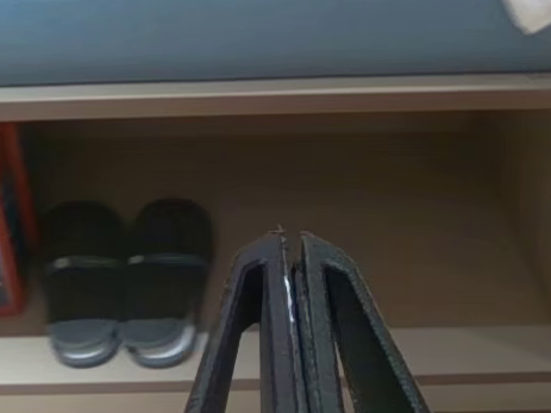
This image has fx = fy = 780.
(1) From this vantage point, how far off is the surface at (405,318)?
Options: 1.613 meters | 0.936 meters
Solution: 0.936 meters
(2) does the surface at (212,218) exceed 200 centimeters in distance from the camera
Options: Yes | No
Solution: No
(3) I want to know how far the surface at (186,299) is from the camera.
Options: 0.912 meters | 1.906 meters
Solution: 0.912 meters
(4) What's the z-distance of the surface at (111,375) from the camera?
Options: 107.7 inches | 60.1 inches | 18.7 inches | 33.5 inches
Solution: 33.5 inches
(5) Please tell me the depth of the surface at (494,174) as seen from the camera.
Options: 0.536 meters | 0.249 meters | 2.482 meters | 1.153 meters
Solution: 1.153 meters
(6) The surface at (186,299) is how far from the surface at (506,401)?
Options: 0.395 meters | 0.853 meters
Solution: 0.395 meters
